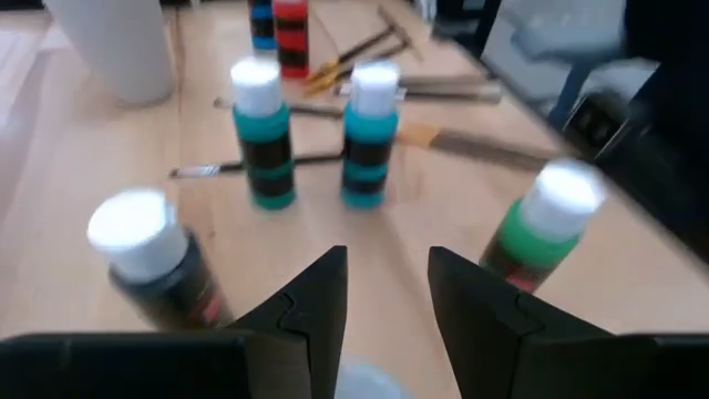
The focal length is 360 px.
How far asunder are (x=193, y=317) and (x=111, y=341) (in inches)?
5.23

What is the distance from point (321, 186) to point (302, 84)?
0.15m

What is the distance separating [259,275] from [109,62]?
224 mm

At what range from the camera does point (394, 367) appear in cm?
18.9

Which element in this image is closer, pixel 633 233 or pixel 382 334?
pixel 382 334

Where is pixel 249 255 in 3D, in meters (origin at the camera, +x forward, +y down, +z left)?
(0.230, 0.034, 0.069)

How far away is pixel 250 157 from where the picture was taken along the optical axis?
0.22 m

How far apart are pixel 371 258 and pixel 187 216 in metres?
0.13

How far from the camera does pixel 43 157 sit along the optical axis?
0.28 meters

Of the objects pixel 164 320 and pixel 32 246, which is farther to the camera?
pixel 32 246

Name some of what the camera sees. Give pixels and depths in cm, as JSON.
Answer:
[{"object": "dark bottle", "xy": [155, 266], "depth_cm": 12.6}]

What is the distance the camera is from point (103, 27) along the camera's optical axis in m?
0.27

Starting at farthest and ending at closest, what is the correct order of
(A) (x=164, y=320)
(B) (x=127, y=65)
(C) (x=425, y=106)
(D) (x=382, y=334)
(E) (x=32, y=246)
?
(C) (x=425, y=106), (B) (x=127, y=65), (E) (x=32, y=246), (D) (x=382, y=334), (A) (x=164, y=320)

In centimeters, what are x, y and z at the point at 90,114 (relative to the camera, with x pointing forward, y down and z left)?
(31.7, -7.9, 23.9)

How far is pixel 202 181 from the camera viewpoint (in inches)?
10.65

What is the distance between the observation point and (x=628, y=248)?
25.3 cm

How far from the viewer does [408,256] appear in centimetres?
23.7

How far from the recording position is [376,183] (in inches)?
9.69
